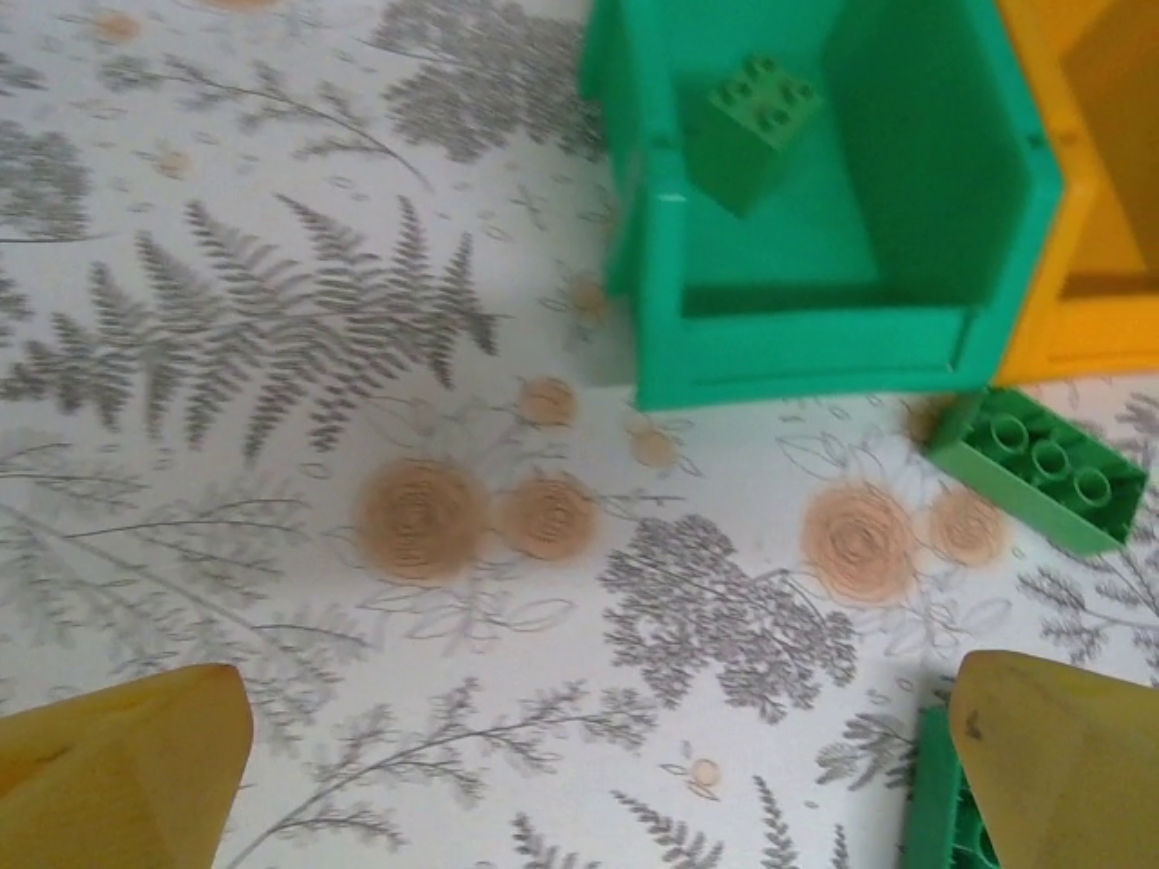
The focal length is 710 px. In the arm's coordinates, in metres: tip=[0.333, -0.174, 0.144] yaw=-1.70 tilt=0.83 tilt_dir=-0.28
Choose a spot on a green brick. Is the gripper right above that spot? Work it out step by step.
Green brick: pixel (935, 815)
Spot straight below the gripper: (529, 702)
Gap right in the image ≈ 0.116 m
Gap up in the image ≈ -0.032 m
Image right, in the arm's axes = (cos(yaw), sin(yaw)) = (cos(-1.70), sin(-1.70)) = (-0.129, -0.992)
Image up, in the arm's axes = (-sin(yaw), cos(yaw)) = (0.992, -0.129)
Move = gap right × image right + gap up × image up = 0.116 × (-0.129, -0.992) + (-0.032) × (0.992, -0.129) = (-0.047, -0.111) m
New position = tip + move = (0.333, -0.174) + (-0.047, -0.111) = (0.286, -0.285) m
Length of the move = √((-0.047)² + (-0.111)²) = 0.121 m
Lined up (within 0.02 m)? 0.121 ≥ 0.02, so no
